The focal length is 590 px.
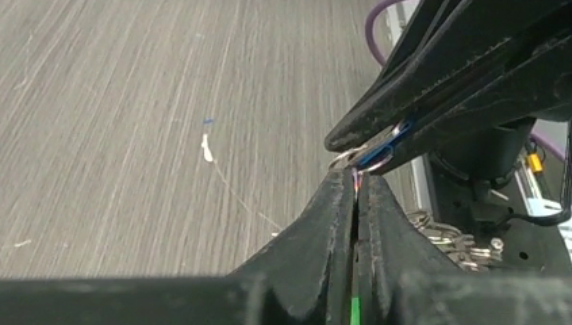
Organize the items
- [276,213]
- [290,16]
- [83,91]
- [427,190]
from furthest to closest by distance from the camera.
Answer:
[290,16] > [83,91] > [427,190] > [276,213]

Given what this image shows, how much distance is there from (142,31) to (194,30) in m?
0.044

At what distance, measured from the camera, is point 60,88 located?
1.481 feet

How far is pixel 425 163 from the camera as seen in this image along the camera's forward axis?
441 millimetres

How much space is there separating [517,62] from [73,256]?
0.284m

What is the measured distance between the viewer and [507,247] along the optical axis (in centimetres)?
38.6

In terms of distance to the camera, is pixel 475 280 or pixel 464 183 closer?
pixel 475 280

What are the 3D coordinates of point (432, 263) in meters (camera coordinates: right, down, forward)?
(0.021, 0.015, 0.084)

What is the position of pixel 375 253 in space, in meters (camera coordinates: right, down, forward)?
(0.014, 0.014, 0.090)

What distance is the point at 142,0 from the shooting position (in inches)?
21.89

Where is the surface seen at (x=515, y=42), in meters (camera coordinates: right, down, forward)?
(0.060, -0.031, 0.145)

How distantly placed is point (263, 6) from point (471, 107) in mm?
452

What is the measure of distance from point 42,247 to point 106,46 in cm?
20.3

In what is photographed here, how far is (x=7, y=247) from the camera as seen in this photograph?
13.84 inches

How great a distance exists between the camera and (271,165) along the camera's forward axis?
423mm

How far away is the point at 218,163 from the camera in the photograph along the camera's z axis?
418 millimetres

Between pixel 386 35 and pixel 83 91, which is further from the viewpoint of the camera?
pixel 386 35

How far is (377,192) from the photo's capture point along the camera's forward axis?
123 millimetres

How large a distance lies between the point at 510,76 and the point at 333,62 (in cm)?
38.4

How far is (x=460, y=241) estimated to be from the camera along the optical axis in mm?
383

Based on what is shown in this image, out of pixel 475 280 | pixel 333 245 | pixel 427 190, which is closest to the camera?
pixel 475 280

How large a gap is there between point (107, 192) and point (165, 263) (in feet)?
0.216

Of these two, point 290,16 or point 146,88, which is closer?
point 146,88
